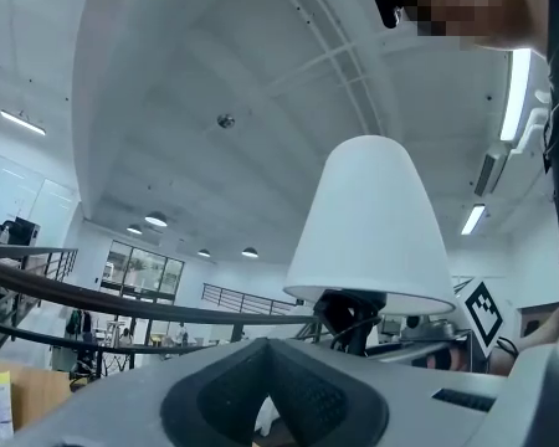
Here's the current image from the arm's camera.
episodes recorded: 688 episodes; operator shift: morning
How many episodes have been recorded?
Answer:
688 episodes have been recorded.
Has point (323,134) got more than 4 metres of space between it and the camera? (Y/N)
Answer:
N
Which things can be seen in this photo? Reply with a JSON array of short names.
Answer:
["lampshade", "ceiling lights", "windows", "railings", "black and white marker", "gripper"]
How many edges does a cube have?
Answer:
Twelve edges
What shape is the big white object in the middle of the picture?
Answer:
A tapered cone with its top cut off
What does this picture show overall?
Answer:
A wide-angle view from low down shows a white lampshade in a large room with a high ceiling, hanging lights, railings and tall windows.
